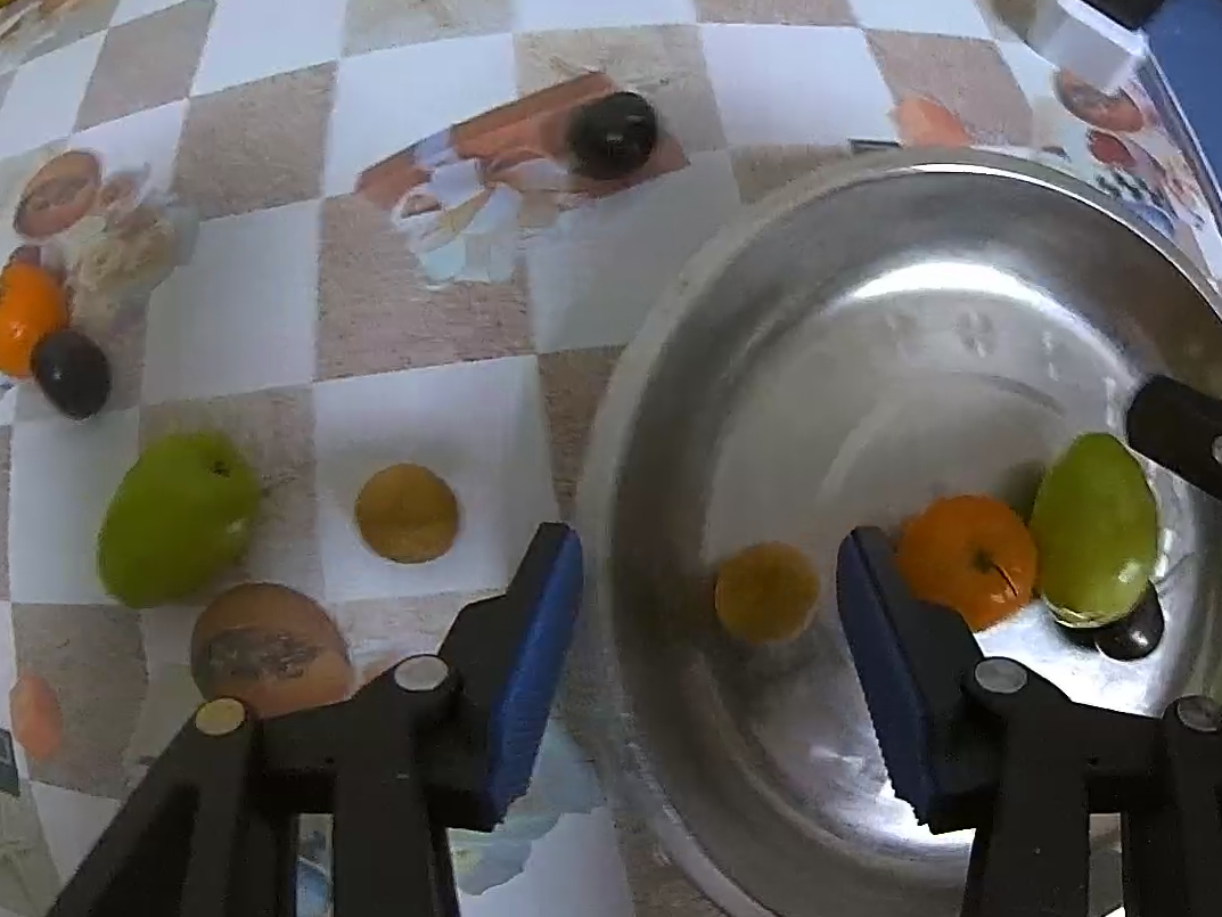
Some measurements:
Would you mind estimating how wide the small yellow fruit at (769, 580) is? Report lengths in millimetres.
Answer: 25 millimeters
What's the depth of the metal plate in this frame? Report lengths in millimetres.
Answer: 205 millimeters
